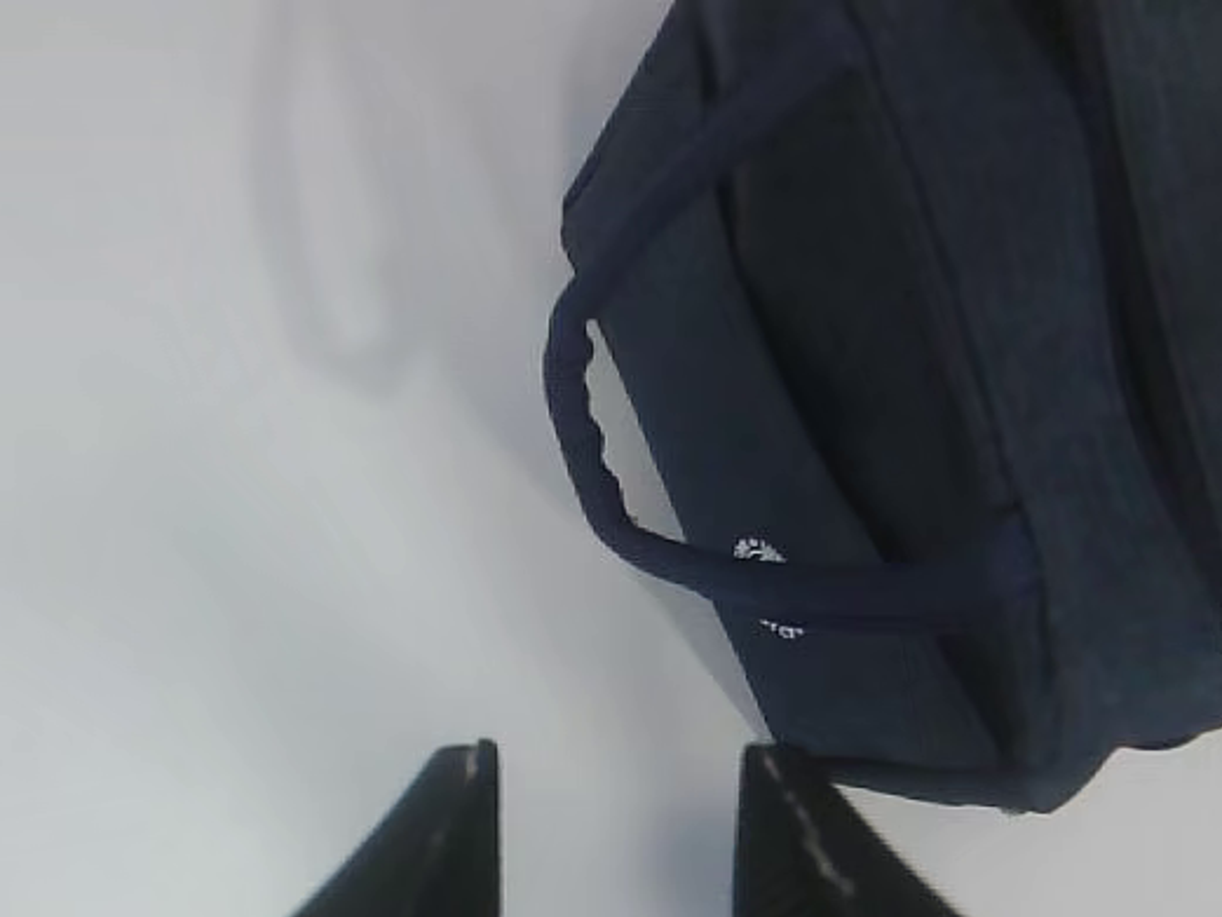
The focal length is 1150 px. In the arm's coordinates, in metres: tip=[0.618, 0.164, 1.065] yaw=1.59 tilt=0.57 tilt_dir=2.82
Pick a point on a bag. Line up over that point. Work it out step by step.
Bag: pixel (967, 287)
Spot straight below the gripper: (435, 753)
Gap right in the picture ≈ 0.071 m
Gap up in the picture ≈ 0.084 m
Picture right, in the arm's axes = (cos(yaw), sin(yaw)) = (cos(1.59), sin(1.59)) = (-0.019, 1.000)
Picture up, in the arm's axes = (-sin(yaw), cos(yaw)) = (-1.000, -0.019)
Move = gap right · picture right + gap up · picture up = 0.071 · (-0.019, 1.000) + 0.084 · (-1.000, -0.019) = (-0.085, 0.069) m
New position = tip + move = (0.618, 0.164) + (-0.085, 0.069) = (0.533, 0.233) m
Length of the move = √((-0.085)² + 0.069²) = 0.109 m
Lined up already (within 0.02 m)? 0.109 ≥ 0.02, so no
